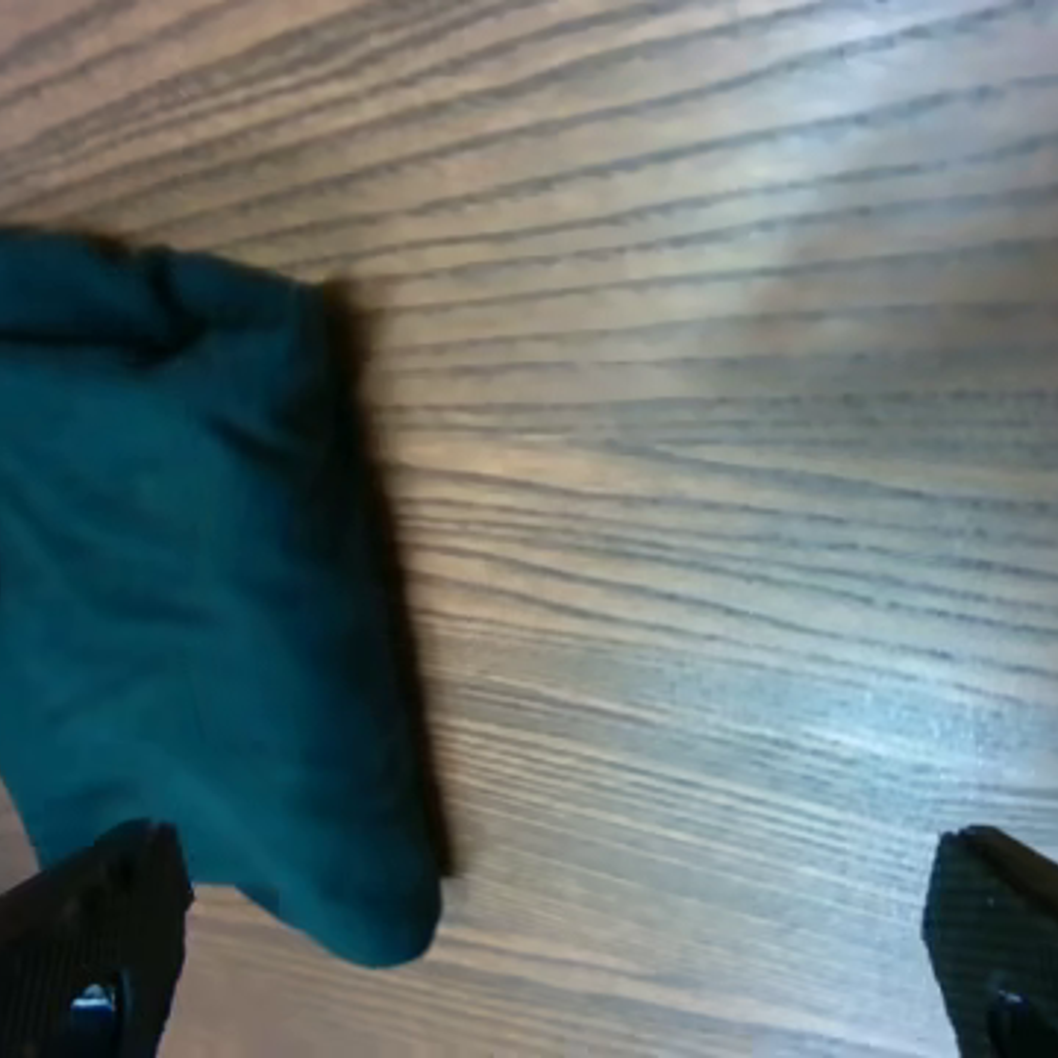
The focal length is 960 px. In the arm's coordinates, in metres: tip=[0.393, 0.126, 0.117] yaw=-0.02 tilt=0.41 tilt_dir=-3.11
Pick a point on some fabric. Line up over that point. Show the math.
Fabric: at (124, 380)
Spot straight below the gripper: (797, 454)
Offset right in the picture ~ -0.161 m
Offset up in the picture ~ 0.003 m
Picture right, in the arm's axes = (cos(yaw), sin(yaw)) = (cos(-0.02), sin(-0.02)) = (1.000, -0.020)
Picture up, in the arm's axes = (-sin(yaw), cos(yaw)) = (0.020, 1.000)
Move = offset right * picture right + offset up * picture up = -0.161 * (1.000, -0.020) + 0.003 * (0.020, 1.000) = (-0.161, 0.006) m
Target = tip + move = (0.393, 0.126) + (-0.161, 0.006) = (0.232, 0.132) m
Length of the move = sqrt((-0.161)**2 + 0.006**2) = 0.161 m
Lined up to begin with (within 0.02 m)? 0.161 >= 0.02, so no
